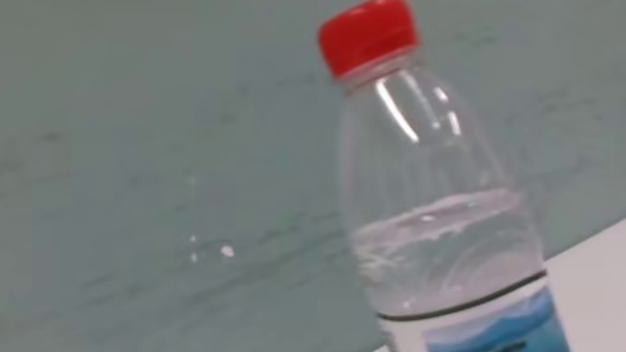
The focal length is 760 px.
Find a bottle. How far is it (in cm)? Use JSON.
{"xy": [444, 240], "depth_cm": 24.2}
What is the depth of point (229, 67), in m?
0.563
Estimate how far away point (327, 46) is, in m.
0.256
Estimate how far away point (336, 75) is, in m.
0.259
